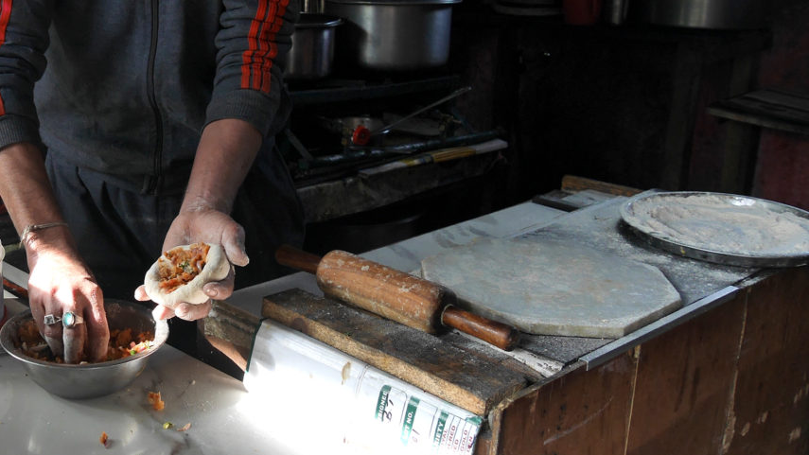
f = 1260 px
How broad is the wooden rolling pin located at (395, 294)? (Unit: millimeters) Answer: 70 millimeters
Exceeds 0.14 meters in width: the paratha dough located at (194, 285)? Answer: no
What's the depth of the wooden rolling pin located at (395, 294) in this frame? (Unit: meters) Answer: 1.848 meters
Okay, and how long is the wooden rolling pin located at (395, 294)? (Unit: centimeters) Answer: 37.7 centimeters
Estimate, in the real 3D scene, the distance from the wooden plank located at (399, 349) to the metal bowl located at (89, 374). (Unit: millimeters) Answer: 449 millimeters
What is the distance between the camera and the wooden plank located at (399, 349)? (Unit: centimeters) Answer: 178.6 centimeters
